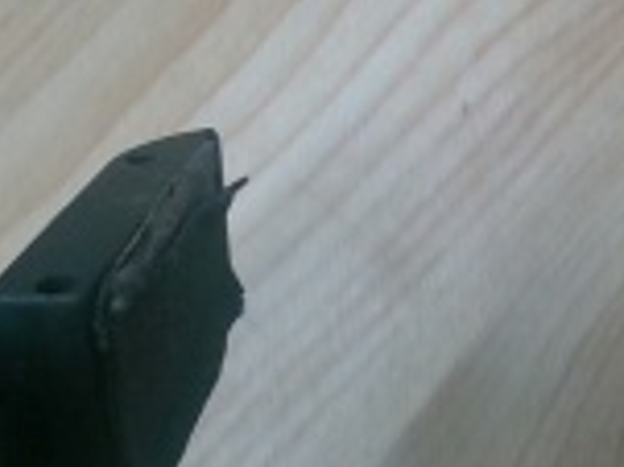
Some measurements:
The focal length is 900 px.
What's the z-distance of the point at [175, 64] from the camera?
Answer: about 16.8cm
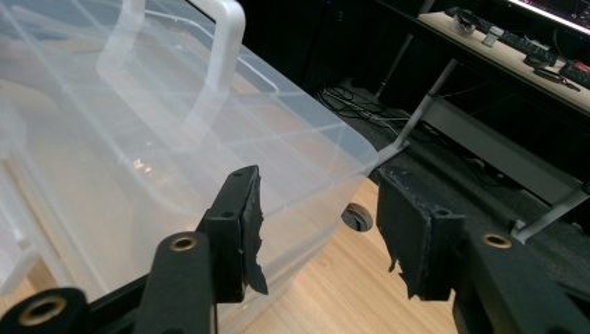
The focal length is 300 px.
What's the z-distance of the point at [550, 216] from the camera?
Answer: about 136.3cm
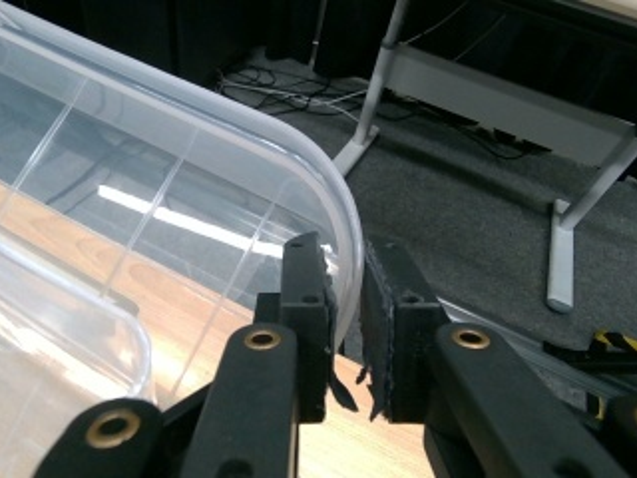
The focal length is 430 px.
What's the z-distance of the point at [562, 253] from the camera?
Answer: about 138.5cm
